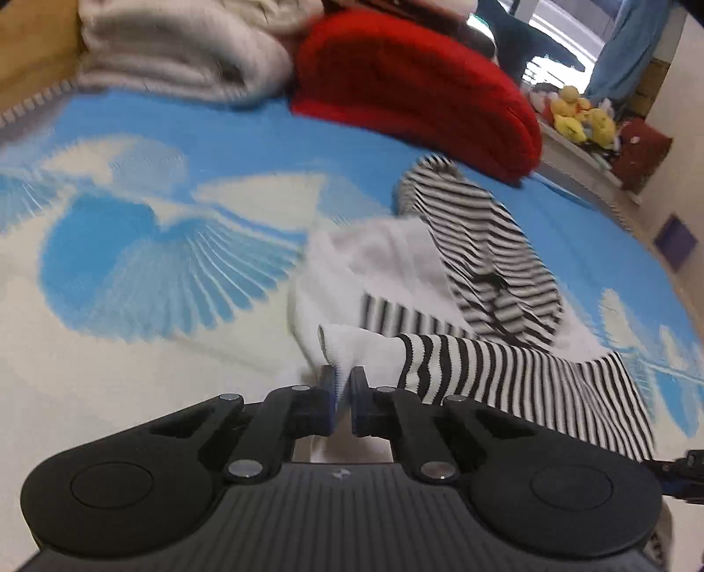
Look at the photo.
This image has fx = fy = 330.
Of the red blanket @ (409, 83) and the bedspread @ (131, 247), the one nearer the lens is the bedspread.
